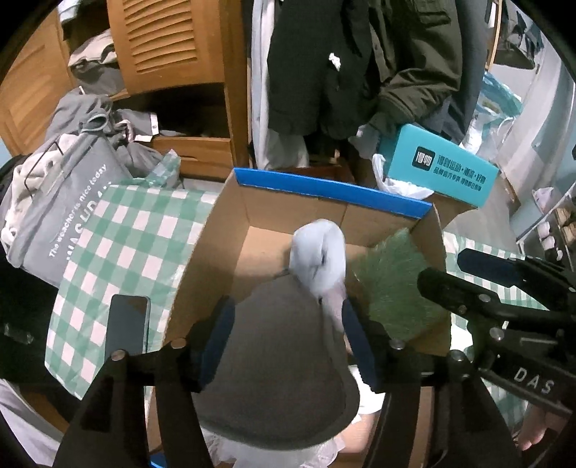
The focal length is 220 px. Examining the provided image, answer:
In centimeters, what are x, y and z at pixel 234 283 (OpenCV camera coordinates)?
(-6.8, 5.3, 27.8)

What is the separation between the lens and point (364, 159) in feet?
1.902

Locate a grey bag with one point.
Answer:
(61,216)

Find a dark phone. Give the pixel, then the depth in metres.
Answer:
[128,328], 0.237 metres

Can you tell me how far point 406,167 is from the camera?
0.426 meters

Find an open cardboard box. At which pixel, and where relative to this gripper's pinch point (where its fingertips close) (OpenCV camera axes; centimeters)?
(326, 189), offset (4.1, -8.9, 8.9)

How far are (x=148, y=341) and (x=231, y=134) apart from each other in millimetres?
622

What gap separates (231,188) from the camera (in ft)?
0.750

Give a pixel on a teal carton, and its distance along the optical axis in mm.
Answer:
(439, 173), 415 mm

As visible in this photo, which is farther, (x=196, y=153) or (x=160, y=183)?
(x=196, y=153)

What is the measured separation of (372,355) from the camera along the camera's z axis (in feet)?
0.223

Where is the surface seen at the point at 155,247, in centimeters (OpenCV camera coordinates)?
(-20.7, 0.8, 30.4)

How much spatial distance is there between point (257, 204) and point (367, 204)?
0.431 ft

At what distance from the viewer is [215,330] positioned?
85 millimetres

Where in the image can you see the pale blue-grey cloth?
(317, 259)

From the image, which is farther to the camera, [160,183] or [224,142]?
[224,142]

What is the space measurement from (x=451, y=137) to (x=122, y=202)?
2.410 ft

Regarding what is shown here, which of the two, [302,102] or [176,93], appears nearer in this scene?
[302,102]

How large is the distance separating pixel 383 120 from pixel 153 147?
792 millimetres

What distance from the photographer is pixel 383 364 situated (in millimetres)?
64

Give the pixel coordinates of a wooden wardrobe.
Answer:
(173, 47)

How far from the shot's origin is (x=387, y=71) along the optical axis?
1.195 feet

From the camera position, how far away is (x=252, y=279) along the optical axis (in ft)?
0.924
